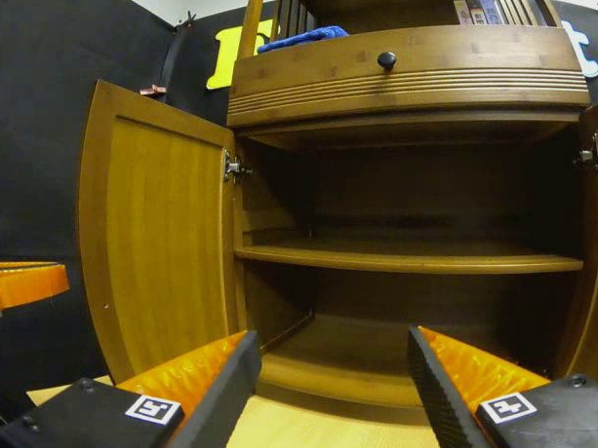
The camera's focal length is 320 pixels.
| dist the wooden shoe cabinet at pixel 408,87 to the spot at 198,91 | 95.0 centimetres |
| Euclidean distance the spot at 277,165 to the spot at 115,56 | 85.8 centimetres |
| which nearer the spot at 277,165 or the wooden shoe cabinet at pixel 408,87 | The wooden shoe cabinet at pixel 408,87 |
| nearer of the spot at 198,91 and the spot at 386,80 | The spot at 386,80 |
| the spot at 495,77 depth (from camera) | 30.7 centimetres |
